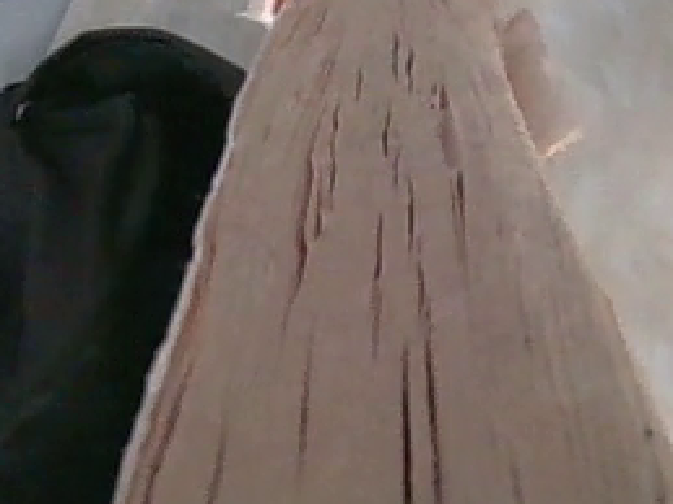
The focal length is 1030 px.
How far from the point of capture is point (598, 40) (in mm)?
323

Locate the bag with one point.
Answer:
(1,383)

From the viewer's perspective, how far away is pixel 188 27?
514 millimetres

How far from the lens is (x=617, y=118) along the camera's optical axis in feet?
1.035

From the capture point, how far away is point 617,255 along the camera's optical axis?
311 millimetres

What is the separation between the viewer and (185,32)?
515 mm

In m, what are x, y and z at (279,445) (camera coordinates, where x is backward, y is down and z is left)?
(-0.068, 0.013, 0.004)

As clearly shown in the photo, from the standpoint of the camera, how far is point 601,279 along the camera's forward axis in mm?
315

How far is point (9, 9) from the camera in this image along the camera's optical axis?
648 mm

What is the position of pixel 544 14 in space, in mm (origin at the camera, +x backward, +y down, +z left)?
(-341, -79, -70)

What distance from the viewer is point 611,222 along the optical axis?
1.030 ft
